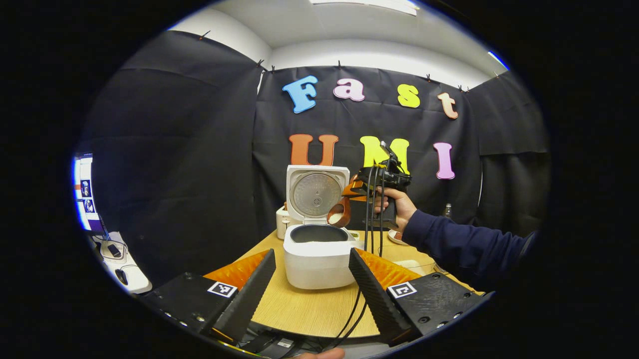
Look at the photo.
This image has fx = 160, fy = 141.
**Question:** From this vantage point, how far off is pixel (346, 279)? Round it. Answer in a sentence.
**Answer:** Pixel (346, 279) appears at a camera distance of 14 in.

**Question:** From this vantage point, how far off is pixel (333, 252)? Round it. Answer in a sentence.
**Answer:** Pixel (333, 252) appears at a camera distance of 13 in.

**Question:** From this vantage point, how far off is pixel (399, 210)? Round it. Answer in a sentence.
**Answer:** Pixel (399, 210) appears at a camera distance of 11 in.

**Question:** From this vantage point, how far off is pixel (309, 109)? Round it. Answer in a sentence.
**Answer:** Pixel (309, 109) appears at a camera distance of 37 in.

**Question:** From this vantage point, how far off is pixel (399, 212)? Round it. Answer in a sentence.
**Answer:** Pixel (399, 212) appears at a camera distance of 11 in.

**Question:** From this vantage point, how far off is pixel (396, 85)? Round it. Answer in a sentence.
**Answer:** Pixel (396, 85) appears at a camera distance of 33 in.

